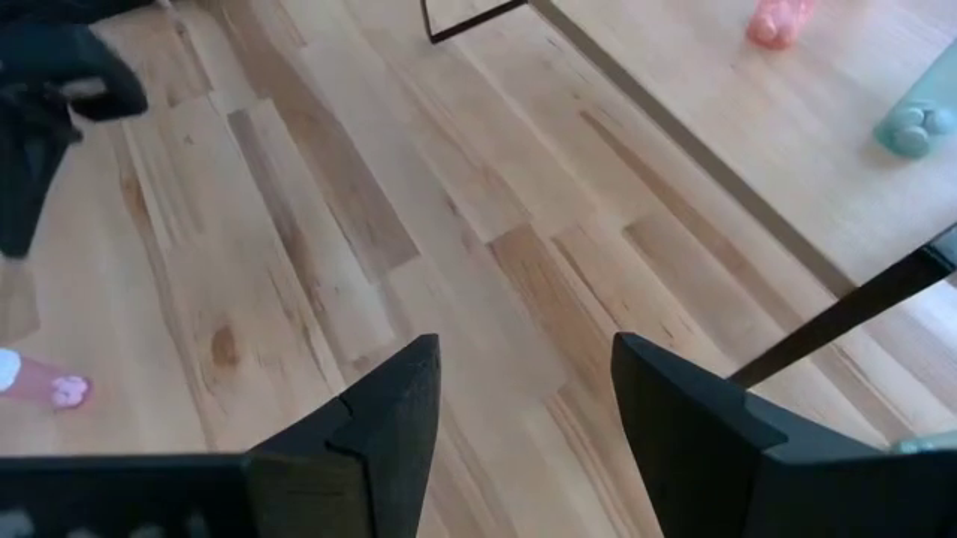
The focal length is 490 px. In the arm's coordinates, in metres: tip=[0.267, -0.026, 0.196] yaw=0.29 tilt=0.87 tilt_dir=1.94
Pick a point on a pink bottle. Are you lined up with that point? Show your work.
Pink bottle: pixel (775, 38)
Going straight down, the gripper lands at: (540, 466)
Offset right in the image ≈ 0.122 m
Offset up in the image ≈ 0.172 m
Image right, in the arm's axes = (cos(yaw), sin(yaw)) = (cos(0.29), sin(0.29)) = (0.958, 0.286)
Image up, in the arm's axes = (-sin(yaw), cos(yaw)) = (-0.286, 0.958)
Move = offset right · image right + offset up · image up = 0.122 · (0.958, 0.286) + 0.172 · (-0.286, 0.958) = (0.068, 0.200) m
Goal = tip + move = (0.267, -0.026) + (0.068, 0.200) = (0.335, 0.174) m
Length of the move = √(0.068² + 0.200²) = 0.211 m
Lined up (within 0.02 m)? 0.211 ≥ 0.02, so no
